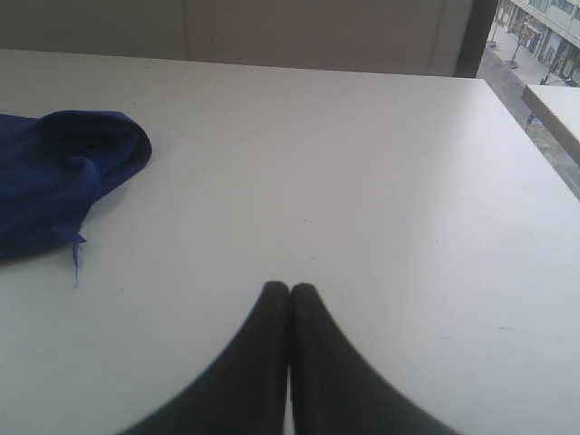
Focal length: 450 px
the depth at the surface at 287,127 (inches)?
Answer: 21.7 in
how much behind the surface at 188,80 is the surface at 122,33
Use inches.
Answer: 5.2 in
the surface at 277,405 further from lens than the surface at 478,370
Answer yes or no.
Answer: no
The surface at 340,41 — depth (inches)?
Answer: 32.4 in
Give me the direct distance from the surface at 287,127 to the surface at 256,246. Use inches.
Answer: 8.7 in
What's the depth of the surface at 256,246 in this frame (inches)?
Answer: 14.7 in
